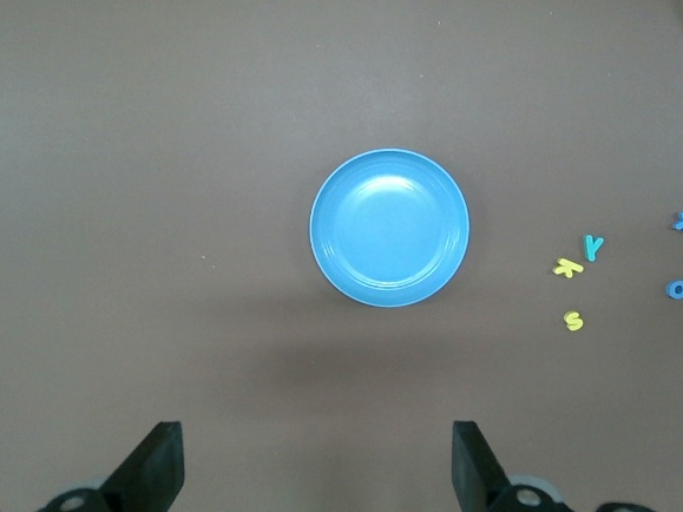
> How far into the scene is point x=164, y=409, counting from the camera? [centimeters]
I'd say 63.4 cm.
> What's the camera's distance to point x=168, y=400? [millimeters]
632 mm from the camera.
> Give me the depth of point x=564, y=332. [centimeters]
Looks like 60.7 cm.
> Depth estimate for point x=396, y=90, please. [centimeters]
Approximately 56.7 cm.
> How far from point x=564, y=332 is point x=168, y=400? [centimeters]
Roughly 54.9 cm.
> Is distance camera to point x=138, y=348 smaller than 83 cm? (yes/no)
yes
